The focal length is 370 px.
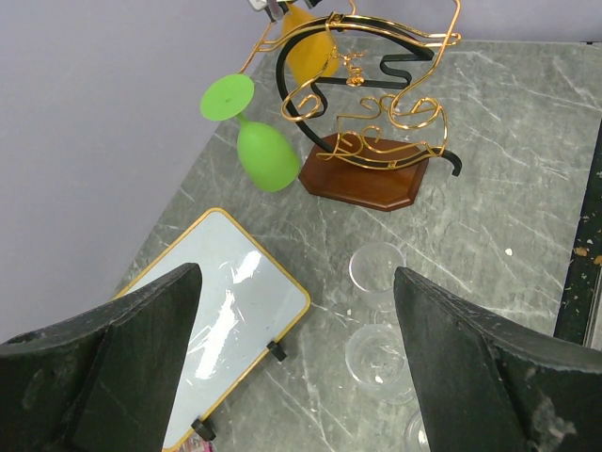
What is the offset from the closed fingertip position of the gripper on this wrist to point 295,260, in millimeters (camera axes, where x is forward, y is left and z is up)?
(471, 8, -35)

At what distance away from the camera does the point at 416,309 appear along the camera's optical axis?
0.122 metres

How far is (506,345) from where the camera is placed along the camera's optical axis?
0.074 m

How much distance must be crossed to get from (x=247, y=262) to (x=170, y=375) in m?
0.433

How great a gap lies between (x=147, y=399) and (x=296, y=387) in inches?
18.18

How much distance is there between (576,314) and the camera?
470 millimetres

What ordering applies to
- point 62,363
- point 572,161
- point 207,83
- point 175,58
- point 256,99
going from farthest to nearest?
point 256,99 → point 207,83 → point 175,58 → point 572,161 → point 62,363

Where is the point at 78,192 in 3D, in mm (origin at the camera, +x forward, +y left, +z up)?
(608, 368, 60)

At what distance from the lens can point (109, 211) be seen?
2.185 feet

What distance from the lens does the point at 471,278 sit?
51.9 cm

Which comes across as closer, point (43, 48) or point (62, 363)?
point (62, 363)

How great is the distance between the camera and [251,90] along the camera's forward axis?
0.449 meters

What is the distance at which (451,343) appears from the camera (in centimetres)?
9.3

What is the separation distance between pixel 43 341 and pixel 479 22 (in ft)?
2.879

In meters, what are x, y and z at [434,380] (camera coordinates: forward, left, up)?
(0.106, -0.039, -0.044)

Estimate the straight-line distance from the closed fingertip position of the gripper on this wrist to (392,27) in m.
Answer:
0.352

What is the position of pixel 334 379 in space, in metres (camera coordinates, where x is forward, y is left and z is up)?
(0.515, -0.048, -0.211)

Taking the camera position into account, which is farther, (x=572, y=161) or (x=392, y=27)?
(x=572, y=161)

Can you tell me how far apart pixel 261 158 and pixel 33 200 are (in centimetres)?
35.3

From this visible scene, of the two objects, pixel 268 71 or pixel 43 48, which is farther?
pixel 268 71

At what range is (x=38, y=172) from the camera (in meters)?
0.546

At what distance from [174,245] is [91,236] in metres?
0.214

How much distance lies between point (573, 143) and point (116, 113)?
74.4cm

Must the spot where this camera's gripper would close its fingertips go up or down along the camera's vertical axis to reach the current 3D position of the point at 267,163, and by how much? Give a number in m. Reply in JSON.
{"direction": "up", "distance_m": 0.112}

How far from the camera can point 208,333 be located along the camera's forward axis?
0.529 meters

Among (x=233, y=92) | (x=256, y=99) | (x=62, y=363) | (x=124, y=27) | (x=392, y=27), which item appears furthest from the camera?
(x=256, y=99)

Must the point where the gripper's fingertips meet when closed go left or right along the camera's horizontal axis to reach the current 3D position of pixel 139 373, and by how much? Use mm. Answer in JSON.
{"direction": "left", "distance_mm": 43}
